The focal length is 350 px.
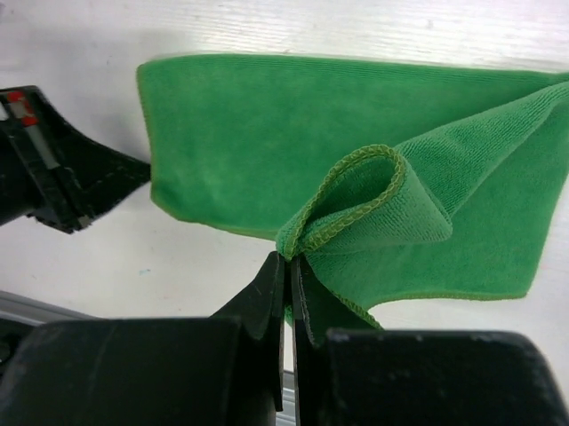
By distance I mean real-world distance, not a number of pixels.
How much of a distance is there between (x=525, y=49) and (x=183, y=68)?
0.818 ft

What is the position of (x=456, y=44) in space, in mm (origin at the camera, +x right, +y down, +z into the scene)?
(112, -118, 235)

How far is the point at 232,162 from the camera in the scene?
0.990ft

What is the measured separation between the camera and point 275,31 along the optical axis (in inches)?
10.26

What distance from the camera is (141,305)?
396mm

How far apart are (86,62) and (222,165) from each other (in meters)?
0.154

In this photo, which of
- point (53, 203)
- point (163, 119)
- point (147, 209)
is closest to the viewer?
point (53, 203)

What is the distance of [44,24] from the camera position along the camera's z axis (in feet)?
1.004

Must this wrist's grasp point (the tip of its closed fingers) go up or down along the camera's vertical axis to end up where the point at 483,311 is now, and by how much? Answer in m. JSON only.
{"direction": "down", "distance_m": 0.061}

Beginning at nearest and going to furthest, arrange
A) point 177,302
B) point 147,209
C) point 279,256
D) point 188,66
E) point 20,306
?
point 279,256 < point 188,66 < point 147,209 < point 177,302 < point 20,306

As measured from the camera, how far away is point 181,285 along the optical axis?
1.213 ft

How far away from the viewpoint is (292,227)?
13.7 centimetres

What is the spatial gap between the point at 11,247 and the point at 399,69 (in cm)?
47.1

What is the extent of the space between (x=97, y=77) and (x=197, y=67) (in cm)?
10.3

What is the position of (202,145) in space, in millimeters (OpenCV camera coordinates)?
(-78, -64, 304)

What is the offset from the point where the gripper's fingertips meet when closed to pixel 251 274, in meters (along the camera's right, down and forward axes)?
(-0.038, 0.037, 0.193)

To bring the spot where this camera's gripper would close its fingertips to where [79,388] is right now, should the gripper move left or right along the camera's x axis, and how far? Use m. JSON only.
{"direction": "left", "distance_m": 0.017}

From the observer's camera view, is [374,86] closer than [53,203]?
No

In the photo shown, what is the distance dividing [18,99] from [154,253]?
0.628 ft

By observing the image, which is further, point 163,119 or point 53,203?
point 163,119

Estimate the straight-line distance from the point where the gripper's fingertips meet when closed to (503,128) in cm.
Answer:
16.4

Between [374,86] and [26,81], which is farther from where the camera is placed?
[26,81]

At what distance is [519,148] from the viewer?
0.233m

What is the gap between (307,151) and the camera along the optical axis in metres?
0.280

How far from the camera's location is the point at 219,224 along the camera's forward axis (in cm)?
32.9

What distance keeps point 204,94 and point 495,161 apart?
22.2 cm

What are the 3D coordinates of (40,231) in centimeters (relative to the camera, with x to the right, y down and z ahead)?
(-28.8, 1.4, 39.6)
